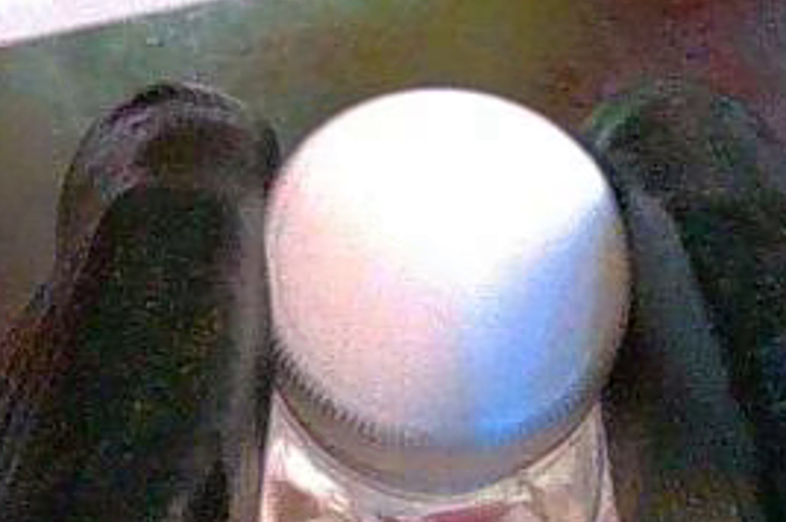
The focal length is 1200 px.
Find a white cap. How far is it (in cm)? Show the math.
Pixel: (447, 247)
Endpoints: (429, 92), (470, 489)
Size in pixels = √((470 − 429)² + (489 − 92)²) = 399 px
Physical size ≈ 2.8 cm
Distance from the camera = focal length × physical size / size in pixels = 1200 × 2.8 / 399 = 8.4 cm
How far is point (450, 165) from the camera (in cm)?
8.3
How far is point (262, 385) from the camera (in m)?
0.072
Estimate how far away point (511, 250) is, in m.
0.080
